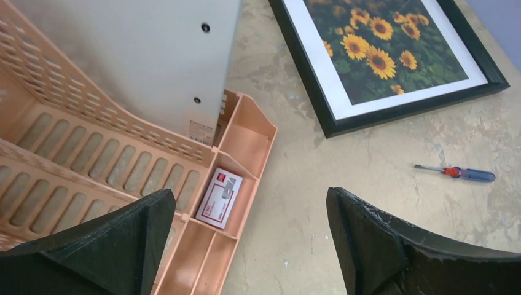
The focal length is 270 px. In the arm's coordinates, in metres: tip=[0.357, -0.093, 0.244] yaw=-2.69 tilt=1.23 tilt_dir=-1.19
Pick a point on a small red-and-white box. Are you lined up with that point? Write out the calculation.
Small red-and-white box: at (219, 198)
Going straight down, the gripper lands at: (225, 229)
Error right in the image ≈ -0.010 m
Error up in the image ≈ 0.036 m
Image right, in the arm's axes = (cos(yaw), sin(yaw)) = (cos(-2.69), sin(-2.69)) = (-0.900, -0.436)
Image up, in the arm's axes = (-sin(yaw), cos(yaw)) = (0.436, -0.900)
Move = error right × image right + error up × image up = -0.010 × (-0.900, -0.436) + 0.036 × (0.436, -0.900) = (0.025, -0.028) m
Target = tip + move = (0.357, -0.093) + (0.025, -0.028) = (0.382, -0.121) m
Length of the move = √(0.025² + (-0.028)²) = 0.038 m
Lined up (within 0.02 m)? 0.038 ≥ 0.02, so no
